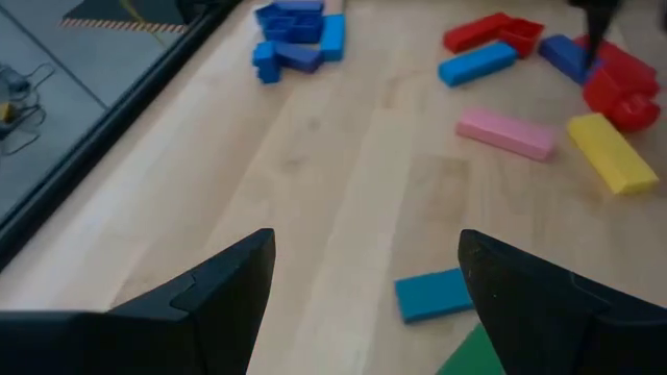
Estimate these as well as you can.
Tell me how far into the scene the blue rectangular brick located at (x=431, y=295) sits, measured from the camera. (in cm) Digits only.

20.8

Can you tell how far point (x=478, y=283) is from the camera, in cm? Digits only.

9.4

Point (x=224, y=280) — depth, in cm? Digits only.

7.1

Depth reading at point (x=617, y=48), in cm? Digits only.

30.9

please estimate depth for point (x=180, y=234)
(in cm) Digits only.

27.3

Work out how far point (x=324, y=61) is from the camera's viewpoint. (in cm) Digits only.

38.7

